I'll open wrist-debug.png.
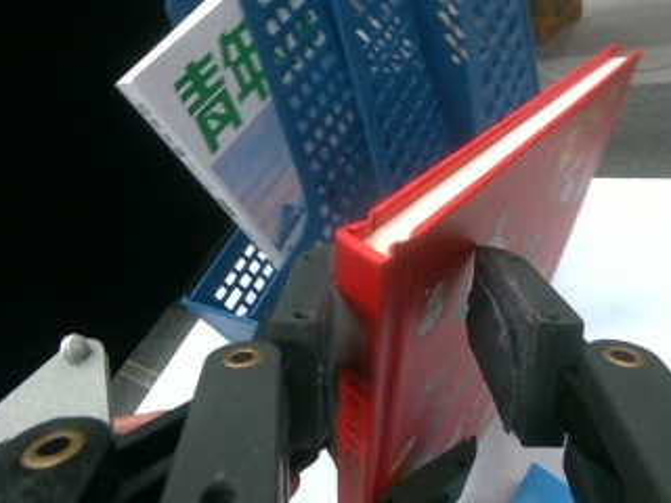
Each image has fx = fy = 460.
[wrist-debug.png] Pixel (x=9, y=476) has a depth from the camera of 2.0in.
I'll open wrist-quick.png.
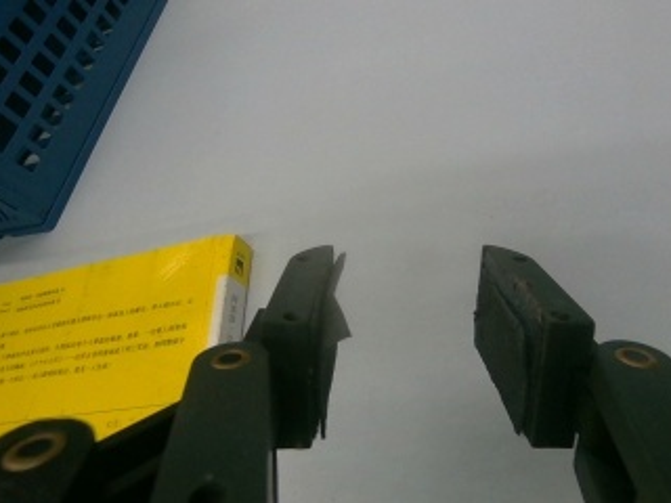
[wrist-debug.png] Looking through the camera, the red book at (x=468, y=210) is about 3.7in away.
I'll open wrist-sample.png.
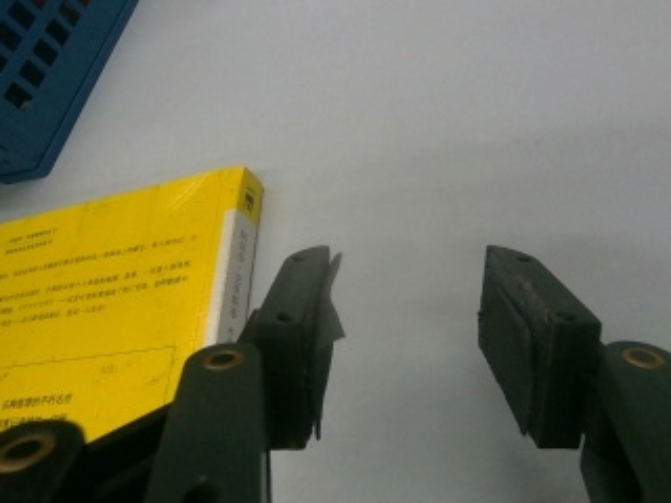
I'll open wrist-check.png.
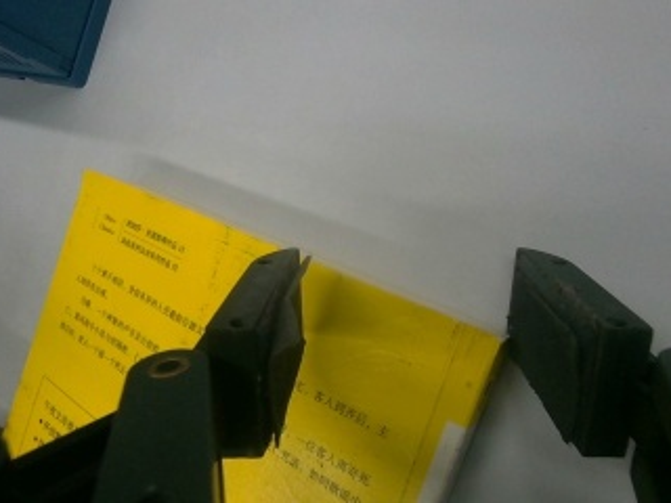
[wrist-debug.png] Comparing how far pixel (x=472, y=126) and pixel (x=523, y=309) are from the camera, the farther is pixel (x=472, y=126).
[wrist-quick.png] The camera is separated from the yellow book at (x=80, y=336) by 7.9in.
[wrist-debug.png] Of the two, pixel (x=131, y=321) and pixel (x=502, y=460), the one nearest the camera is pixel (x=502, y=460).
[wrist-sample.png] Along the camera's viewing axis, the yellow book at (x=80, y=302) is 6.9in out.
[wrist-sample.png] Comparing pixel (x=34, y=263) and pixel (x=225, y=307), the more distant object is pixel (x=34, y=263).
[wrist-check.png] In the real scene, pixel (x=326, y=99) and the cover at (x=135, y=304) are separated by 3.2in, point to point.
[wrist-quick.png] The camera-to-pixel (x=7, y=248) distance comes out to 11.8in.
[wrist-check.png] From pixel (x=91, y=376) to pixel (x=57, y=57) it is 5.3in.
